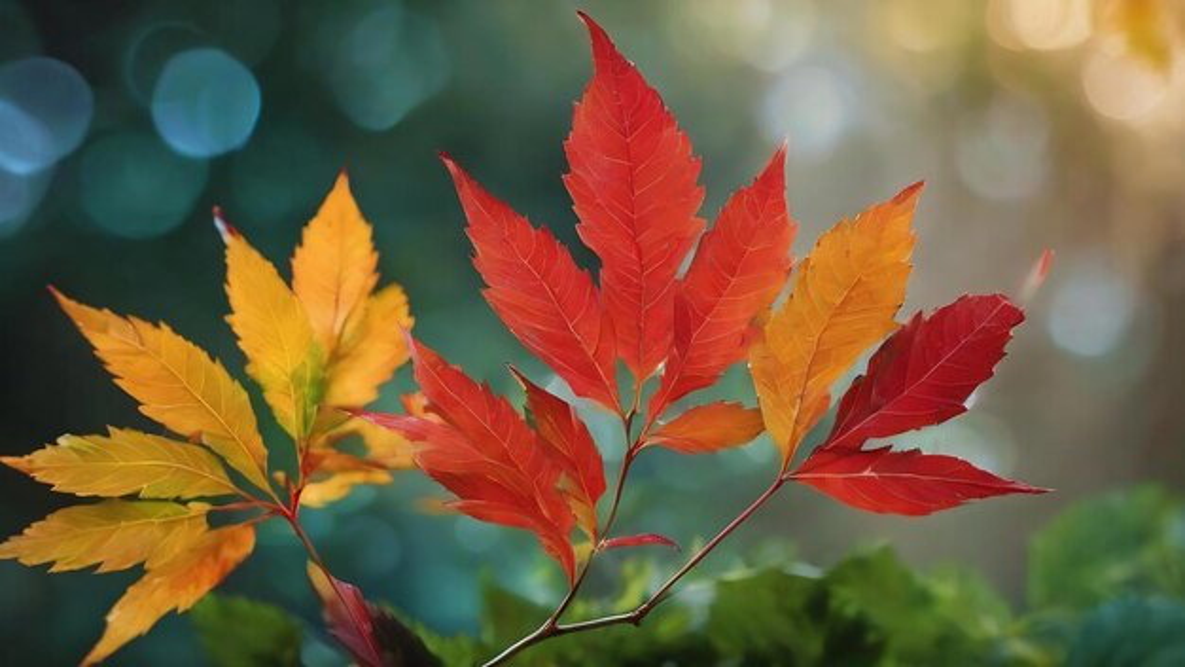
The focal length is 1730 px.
Measured side to side, is the red leaflet with pointed tip at (633,199) larger than 2.4 inches? (Y/N)
N.
distance from camera to the red leaflet with pointed tip at (633,199)? Tell me briefly.
Maybe 15.5 inches.
What's the depth to the yellow leaf at (831,315)? Tell me briefly.
It's about 15.6 inches away.
Next: overall length of the yellow leaf at (831,315). Tell me briefly.
2.6 inches.
Between the yellow leaf at (831,315) and the red leaflet with pointed tip at (633,199), how far is it? Tell me briefly.
Estimated: 2.1 inches.
Roughly how long would you say the red leaflet with pointed tip at (633,199) is? Tell me briefly.
It comes to about 3.2 inches.
